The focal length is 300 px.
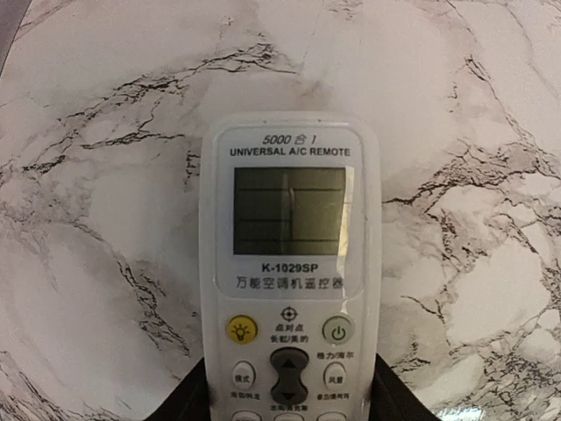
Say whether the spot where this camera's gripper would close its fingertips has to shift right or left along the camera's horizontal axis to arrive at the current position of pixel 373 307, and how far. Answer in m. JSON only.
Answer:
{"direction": "right", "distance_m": 0.023}

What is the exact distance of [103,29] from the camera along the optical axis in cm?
10.2

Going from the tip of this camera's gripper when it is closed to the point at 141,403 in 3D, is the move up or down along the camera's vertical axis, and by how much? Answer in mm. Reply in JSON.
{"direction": "down", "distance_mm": 25}

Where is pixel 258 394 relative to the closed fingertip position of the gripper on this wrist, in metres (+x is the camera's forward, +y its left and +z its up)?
(-0.020, 0.009, 0.003)

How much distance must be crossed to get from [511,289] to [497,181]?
0.045 metres

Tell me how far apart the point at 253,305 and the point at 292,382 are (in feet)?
0.081

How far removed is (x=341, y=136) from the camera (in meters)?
0.077

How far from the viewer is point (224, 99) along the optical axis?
0.099m

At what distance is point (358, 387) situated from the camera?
73 mm

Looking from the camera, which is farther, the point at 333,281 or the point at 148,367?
the point at 148,367

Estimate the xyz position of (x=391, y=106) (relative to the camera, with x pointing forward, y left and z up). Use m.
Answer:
(0.098, -0.038, 0.040)

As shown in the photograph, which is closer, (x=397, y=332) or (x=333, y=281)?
(x=333, y=281)

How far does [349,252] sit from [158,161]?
0.073m

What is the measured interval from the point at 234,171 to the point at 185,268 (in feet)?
0.140

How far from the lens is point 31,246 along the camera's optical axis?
0.100m

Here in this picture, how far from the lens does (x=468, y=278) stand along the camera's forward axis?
9.5cm

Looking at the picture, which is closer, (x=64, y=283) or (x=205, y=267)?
(x=205, y=267)

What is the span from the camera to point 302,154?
0.076 meters

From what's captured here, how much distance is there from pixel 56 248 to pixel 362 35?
15.3 cm

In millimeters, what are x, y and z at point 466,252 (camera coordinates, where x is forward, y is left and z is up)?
(96, -67, -13)

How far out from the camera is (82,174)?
0.328 feet

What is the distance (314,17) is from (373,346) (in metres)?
0.119

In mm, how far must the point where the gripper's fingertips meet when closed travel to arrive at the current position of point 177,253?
56

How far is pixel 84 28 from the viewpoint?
0.337ft

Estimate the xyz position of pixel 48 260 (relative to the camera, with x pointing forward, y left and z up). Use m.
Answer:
(0.099, 0.103, -0.019)
